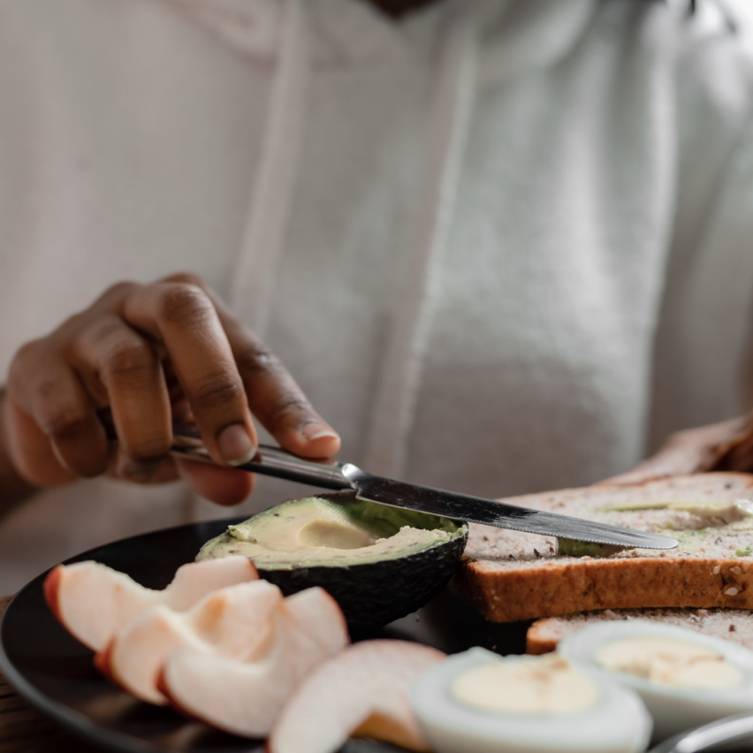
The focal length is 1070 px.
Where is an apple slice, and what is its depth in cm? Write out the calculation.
Position in the image: (126, 599)
Edges: (49, 606), (255, 572)
Span in pixels = √((255 − 49)² + (606 − 572)²) = 209 px
Physical span ≈ 5.7 cm
Depth = focal length × physical span ÷ span in pixels = 1070 × 5.7 ÷ 209 = 29.2 cm
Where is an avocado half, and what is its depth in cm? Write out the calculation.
Position in the image: (351, 554)
Edges: (206, 543), (454, 566)
Span in pixels = √((454 − 206)² + (566 − 543)²) = 249 px
Physical span ≈ 7.6 cm
Depth = focal length × physical span ÷ span in pixels = 1070 × 7.6 ÷ 249 = 32.7 cm
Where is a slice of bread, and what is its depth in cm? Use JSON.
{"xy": [658, 578], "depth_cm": 34.4}
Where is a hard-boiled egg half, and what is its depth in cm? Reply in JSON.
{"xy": [685, 672], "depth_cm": 27.2}
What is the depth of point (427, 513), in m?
0.353
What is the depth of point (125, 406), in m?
0.401
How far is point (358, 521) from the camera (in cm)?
36.5
